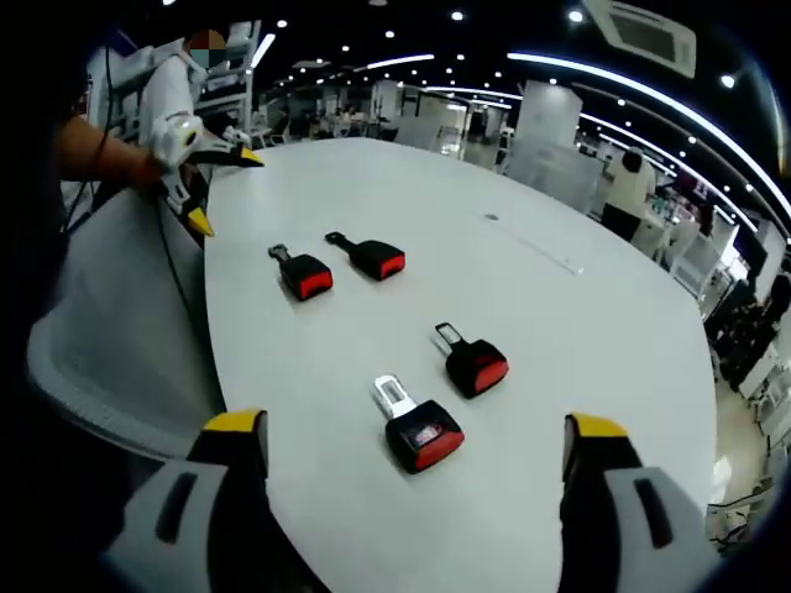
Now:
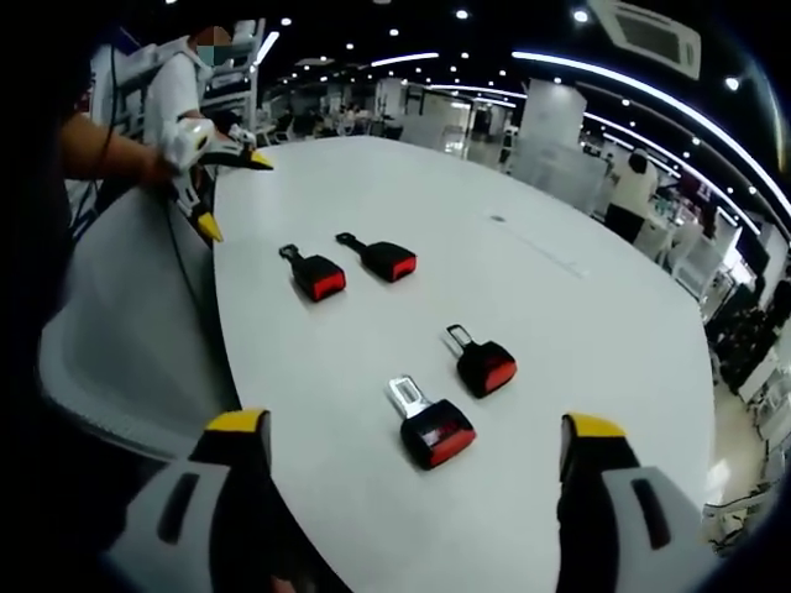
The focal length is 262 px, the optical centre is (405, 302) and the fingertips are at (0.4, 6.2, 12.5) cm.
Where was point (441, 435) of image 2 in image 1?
[428, 437]
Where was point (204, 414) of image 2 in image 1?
[200, 414]
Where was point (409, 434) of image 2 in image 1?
[394, 436]
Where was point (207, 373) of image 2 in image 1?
[198, 374]
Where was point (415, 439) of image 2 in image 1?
[400, 441]
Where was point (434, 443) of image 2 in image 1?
[420, 445]
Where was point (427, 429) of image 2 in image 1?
[412, 431]
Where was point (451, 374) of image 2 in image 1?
[439, 374]
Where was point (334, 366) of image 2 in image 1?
[320, 365]
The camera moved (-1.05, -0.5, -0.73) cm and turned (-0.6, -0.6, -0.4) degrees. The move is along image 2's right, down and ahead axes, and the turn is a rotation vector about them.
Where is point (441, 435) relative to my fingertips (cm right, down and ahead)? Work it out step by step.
Match in image 1: (428, 437)
Lens distortion: too large to triangulate
Depth by eye ≈ 18.2 cm
Right of the camera ≈ 2.8 cm
Down from the camera ≈ 10.3 cm
From the fingertips = (right, down, depth) − fingertips = (2.8, 10.3, 18.2) − (0.4, 6.2, 12.5) = (2.4, 4.1, 5.7) cm
Between the fingers? no
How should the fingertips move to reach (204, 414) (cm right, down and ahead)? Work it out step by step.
Match in image 1: (200, 414)
Lens distortion: too large to triangulate
Depth by eye ≈ 16.8 cm
Right of the camera ≈ -18.2 cm
Down from the camera ≈ 10.1 cm
From the fingertips = (right, down, depth) − fingertips = (-18.2, 10.1, 16.8) − (0.4, 6.2, 12.5) = (-18.6, 3.9, 4.3) cm
Between the fingers? no
